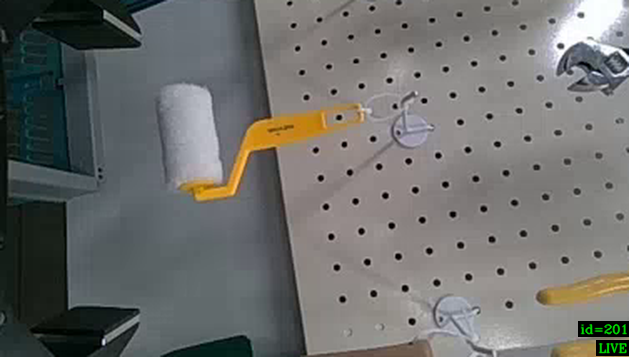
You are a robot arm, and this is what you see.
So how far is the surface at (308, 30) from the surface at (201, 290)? about 11.9 inches
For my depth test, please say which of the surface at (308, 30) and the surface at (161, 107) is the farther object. the surface at (308, 30)
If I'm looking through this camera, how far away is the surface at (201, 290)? about 15.0 inches
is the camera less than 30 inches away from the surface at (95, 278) yes
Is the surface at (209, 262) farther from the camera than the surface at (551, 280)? yes
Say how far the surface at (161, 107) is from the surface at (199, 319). about 8.9 inches
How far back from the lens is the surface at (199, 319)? about 14.8 inches
